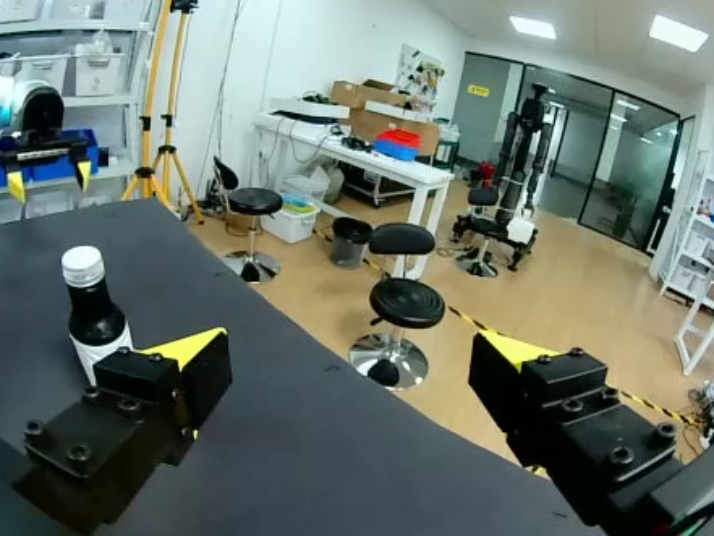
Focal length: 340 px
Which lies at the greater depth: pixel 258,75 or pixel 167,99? Pixel 258,75.
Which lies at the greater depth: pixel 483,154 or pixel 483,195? Pixel 483,154.
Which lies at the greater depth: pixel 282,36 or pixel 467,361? Pixel 282,36.
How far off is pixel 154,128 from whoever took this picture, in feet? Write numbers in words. Six feet.
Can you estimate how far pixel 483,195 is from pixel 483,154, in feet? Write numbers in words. Ten feet.
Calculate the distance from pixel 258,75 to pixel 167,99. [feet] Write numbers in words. Three feet.
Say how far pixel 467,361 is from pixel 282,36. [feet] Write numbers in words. Nine feet.
